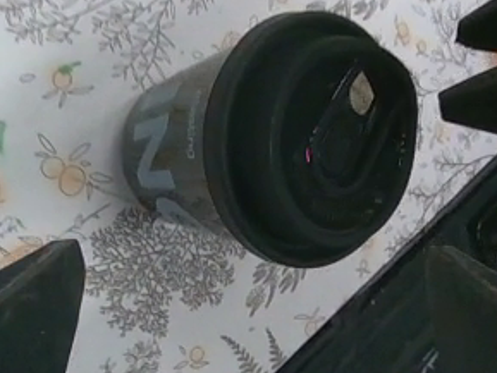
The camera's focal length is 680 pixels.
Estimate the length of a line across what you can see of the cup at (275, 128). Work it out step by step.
True span: about 8.2 cm
Edge pixels: (231, 236), (324, 12)
Apparent span = sqrt((324 - 231)^2 + (236 - 12)^2) = 243 px
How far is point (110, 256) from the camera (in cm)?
29.1
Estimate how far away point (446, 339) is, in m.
0.135
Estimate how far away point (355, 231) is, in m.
0.231
